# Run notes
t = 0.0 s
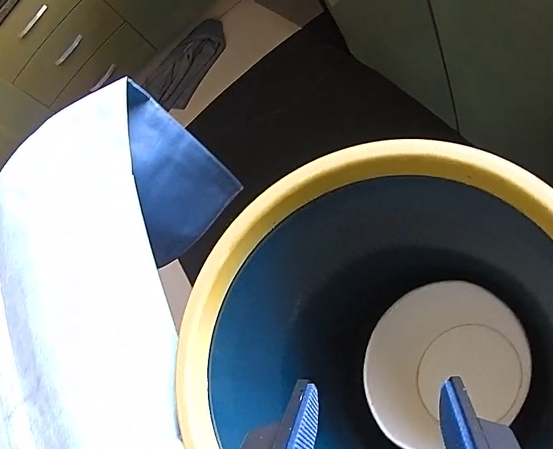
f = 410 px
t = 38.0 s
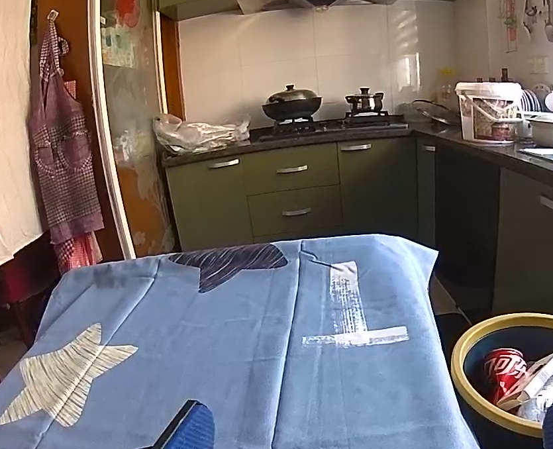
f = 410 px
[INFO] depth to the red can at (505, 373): 42.3 centimetres
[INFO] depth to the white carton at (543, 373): 36.8 centimetres
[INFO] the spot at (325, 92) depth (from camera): 242.4 centimetres
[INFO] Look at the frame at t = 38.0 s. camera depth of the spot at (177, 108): 238.9 centimetres
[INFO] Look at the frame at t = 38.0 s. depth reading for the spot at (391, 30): 230.0 centimetres
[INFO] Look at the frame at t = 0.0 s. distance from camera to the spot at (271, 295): 25.4 centimetres
